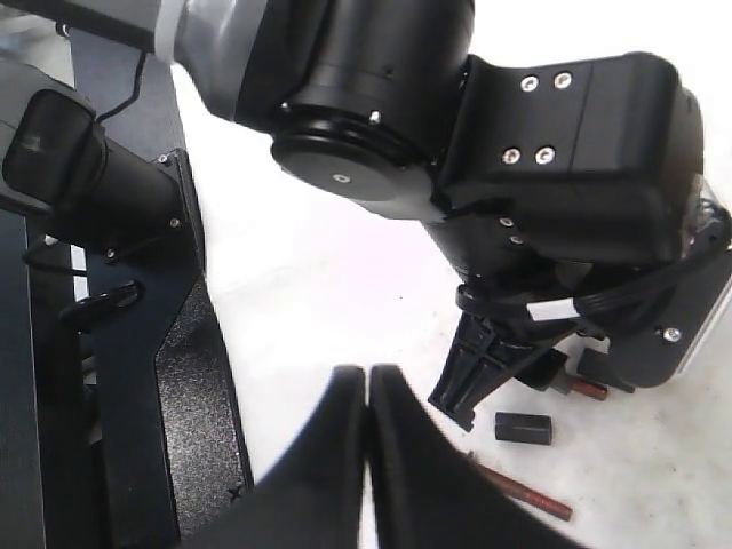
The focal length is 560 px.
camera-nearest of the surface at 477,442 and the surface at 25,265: The surface at 477,442
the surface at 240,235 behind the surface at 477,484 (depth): 16.3 in
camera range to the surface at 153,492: 17.6 in
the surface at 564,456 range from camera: 13.8 in
